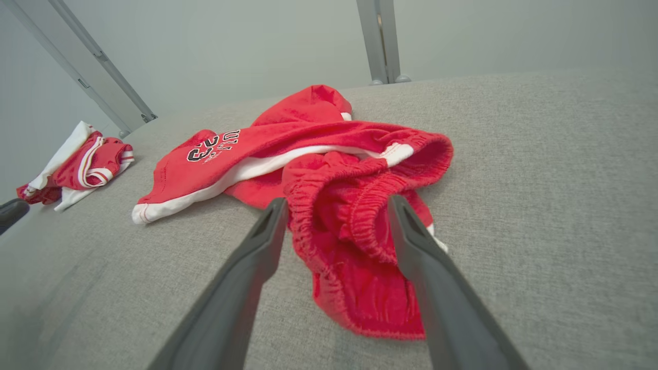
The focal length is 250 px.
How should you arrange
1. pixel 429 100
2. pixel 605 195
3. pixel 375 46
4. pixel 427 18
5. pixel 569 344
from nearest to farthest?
1. pixel 569 344
2. pixel 605 195
3. pixel 429 100
4. pixel 427 18
5. pixel 375 46

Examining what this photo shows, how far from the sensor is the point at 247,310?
68 millimetres

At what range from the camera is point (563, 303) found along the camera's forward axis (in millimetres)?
120

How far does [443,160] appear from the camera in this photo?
0.587 ft

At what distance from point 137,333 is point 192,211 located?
10.9 centimetres

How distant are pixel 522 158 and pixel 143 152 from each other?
1.656 ft

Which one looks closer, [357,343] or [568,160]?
[357,343]

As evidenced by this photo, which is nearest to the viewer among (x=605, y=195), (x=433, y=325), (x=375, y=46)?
(x=433, y=325)

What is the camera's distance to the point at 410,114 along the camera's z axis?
0.27 m

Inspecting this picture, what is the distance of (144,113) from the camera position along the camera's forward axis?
106.6 centimetres

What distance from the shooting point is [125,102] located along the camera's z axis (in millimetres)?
1005

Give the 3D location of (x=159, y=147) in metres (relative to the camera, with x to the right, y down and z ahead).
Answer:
(-0.277, -0.061, 0.407)

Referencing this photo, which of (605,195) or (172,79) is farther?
(172,79)

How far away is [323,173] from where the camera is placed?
0.14 metres

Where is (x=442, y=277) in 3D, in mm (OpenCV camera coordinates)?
(31, 26, 71)

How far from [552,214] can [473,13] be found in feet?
1.66

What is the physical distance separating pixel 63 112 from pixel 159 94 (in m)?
0.30

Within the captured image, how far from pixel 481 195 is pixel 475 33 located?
19.50 inches

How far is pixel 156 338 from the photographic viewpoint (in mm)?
174

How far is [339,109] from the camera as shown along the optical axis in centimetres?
25.9

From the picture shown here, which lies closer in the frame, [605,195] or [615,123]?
[605,195]

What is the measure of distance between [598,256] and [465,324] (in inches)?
5.07

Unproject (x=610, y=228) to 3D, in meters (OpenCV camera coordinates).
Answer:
(0.157, 0.024, 0.135)
